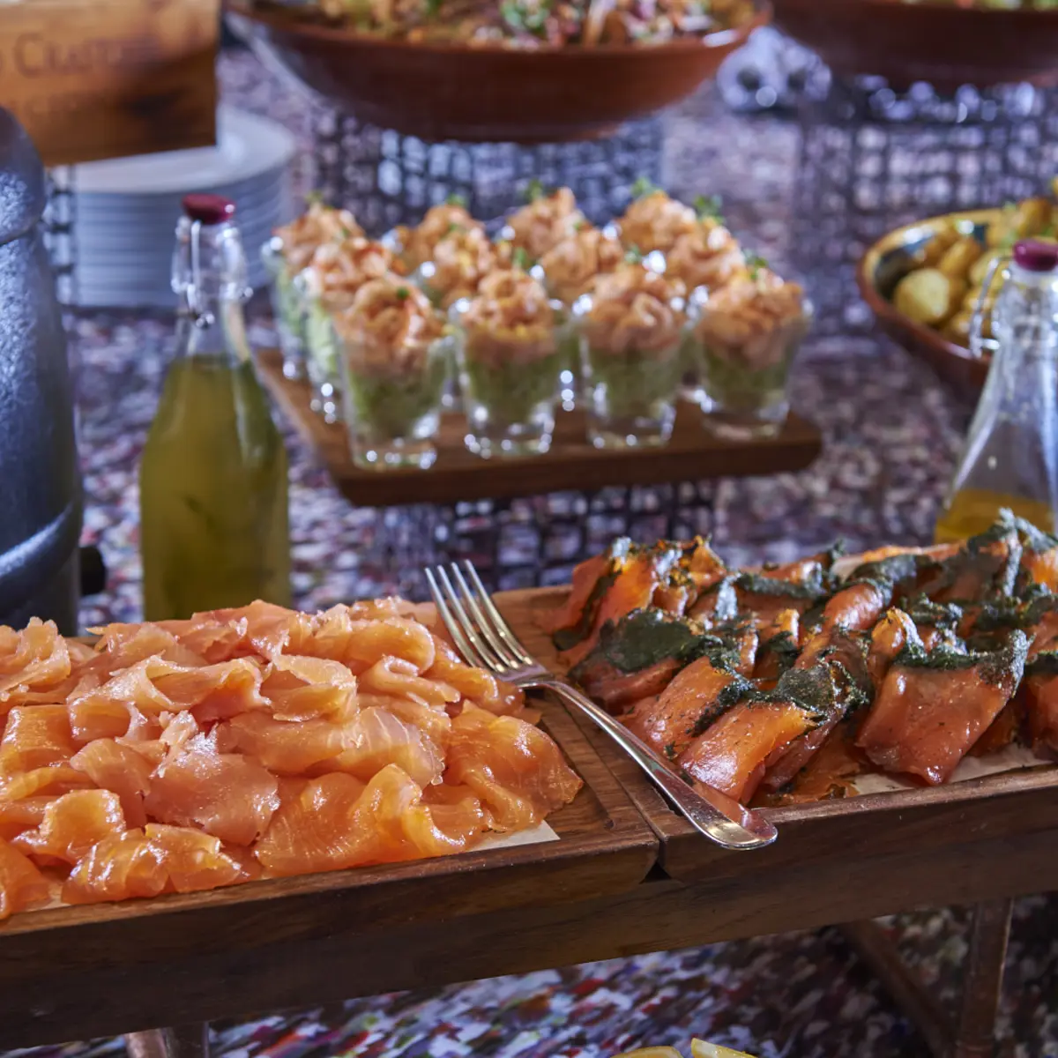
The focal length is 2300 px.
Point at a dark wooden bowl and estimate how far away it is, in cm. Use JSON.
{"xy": [905, 328], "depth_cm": 148.7}
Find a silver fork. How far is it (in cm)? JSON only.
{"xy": [530, 673], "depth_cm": 106.8}
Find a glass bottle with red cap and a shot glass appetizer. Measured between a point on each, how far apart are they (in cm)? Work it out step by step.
Glass bottle with red cap: pixel (212, 443), depth ≈ 130.7 cm
Shot glass appetizer: pixel (391, 375), depth ≈ 137.4 cm
Difference in the image plane ≈ 10.7 cm
Depth difference = 137.4 − 130.7 = 6.7 cm
Total distance = √(difference in the image plane² + depth difference²) = √(10.7² + 6.7²) = 12.6 cm
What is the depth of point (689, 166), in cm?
272.4
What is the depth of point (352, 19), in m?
1.81
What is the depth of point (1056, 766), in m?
1.03
